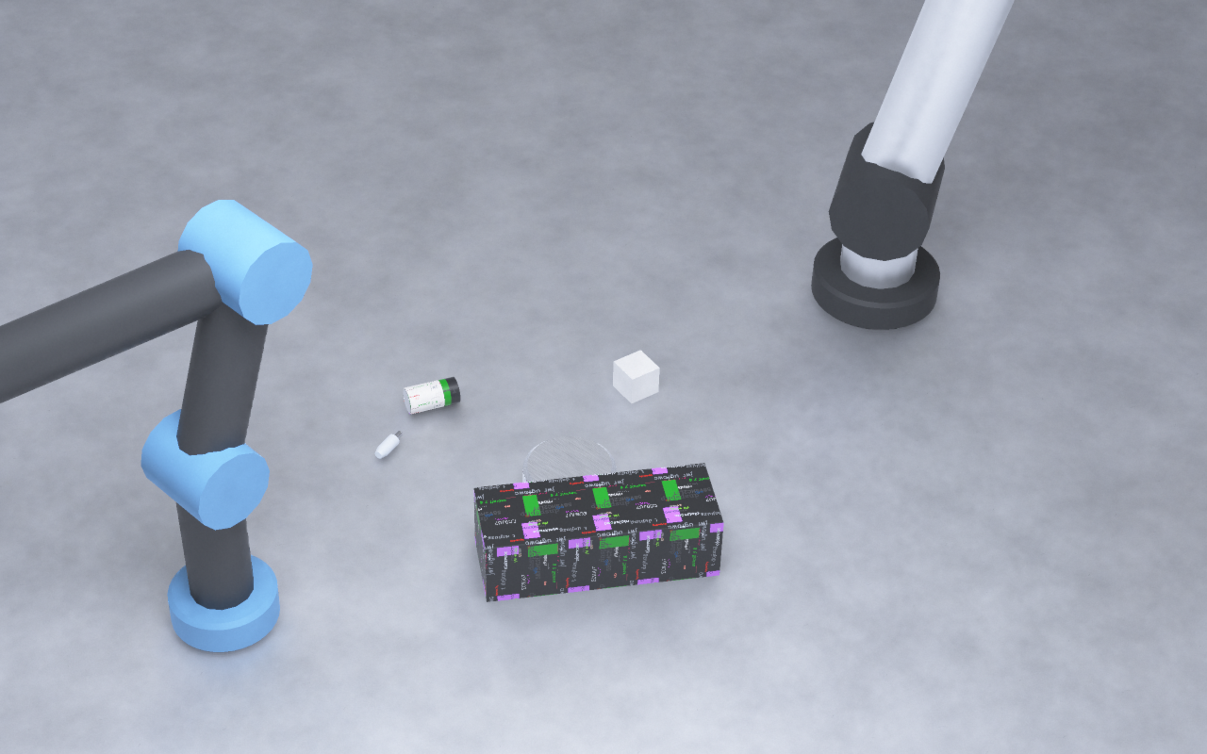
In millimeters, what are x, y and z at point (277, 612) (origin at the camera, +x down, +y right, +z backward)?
(201, -278, -1746)

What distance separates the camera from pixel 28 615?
1.75m

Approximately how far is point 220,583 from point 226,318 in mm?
258

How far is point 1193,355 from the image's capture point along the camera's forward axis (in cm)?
205.3

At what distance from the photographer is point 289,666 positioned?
1.71 m

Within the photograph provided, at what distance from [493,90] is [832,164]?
411 millimetres

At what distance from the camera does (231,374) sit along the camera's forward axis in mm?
1580

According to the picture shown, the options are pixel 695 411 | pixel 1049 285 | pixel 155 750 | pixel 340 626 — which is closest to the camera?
pixel 155 750

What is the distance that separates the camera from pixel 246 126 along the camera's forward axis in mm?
2330

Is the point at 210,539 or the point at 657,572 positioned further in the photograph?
the point at 657,572

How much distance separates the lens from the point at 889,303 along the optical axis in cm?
205.1

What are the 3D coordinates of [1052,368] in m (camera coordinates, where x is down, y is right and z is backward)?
(-0.009, 0.447, -2.033)

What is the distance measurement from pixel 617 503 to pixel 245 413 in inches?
13.68

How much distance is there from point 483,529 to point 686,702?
0.747ft

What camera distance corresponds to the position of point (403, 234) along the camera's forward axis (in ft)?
7.15

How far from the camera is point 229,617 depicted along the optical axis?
5.602 ft

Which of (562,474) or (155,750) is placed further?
(562,474)
